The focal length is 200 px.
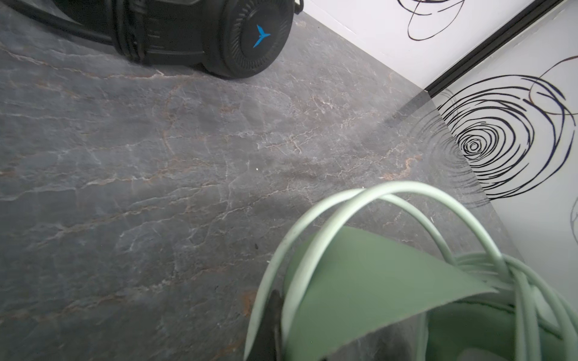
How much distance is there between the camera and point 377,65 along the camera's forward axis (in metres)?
0.476

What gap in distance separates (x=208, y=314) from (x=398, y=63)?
0.691 meters

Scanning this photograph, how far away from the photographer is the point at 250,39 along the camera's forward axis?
0.526 feet

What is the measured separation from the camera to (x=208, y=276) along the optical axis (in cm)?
12.3

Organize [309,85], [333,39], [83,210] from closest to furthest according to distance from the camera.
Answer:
[83,210], [309,85], [333,39]

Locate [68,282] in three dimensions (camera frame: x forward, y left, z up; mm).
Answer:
(93, 101, -43)

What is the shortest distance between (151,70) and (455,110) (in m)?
0.786

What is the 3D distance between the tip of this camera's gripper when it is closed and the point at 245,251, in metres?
0.055

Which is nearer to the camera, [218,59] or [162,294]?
[162,294]

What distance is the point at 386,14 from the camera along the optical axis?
1.491 feet

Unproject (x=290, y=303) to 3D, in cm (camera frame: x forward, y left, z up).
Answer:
(7.3, -0.1, -4.0)

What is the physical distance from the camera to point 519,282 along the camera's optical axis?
0.367 feet

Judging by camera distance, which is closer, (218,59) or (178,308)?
(178,308)

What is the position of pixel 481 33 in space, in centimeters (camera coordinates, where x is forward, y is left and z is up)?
(53.1, -51.2, 37.1)

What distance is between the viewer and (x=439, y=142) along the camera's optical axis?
0.477m

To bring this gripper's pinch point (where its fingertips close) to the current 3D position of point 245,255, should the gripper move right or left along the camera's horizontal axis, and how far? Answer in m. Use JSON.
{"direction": "left", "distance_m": 0.028}

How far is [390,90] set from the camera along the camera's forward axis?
44.8 cm

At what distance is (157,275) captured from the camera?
0.110 metres

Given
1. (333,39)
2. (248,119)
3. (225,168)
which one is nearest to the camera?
(225,168)

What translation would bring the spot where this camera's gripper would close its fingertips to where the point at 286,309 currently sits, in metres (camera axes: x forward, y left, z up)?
(-0.021, -0.001, 0.008)

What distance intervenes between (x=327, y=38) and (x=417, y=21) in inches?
10.61

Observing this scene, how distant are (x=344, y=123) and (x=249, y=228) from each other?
20.5 cm

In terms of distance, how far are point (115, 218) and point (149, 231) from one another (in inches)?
0.70

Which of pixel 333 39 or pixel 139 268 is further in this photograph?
pixel 333 39

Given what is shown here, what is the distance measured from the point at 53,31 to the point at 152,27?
0.073 m

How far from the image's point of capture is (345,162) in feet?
0.810

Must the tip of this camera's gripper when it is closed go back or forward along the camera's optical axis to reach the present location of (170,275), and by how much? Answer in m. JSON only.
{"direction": "forward", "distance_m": 0.019}
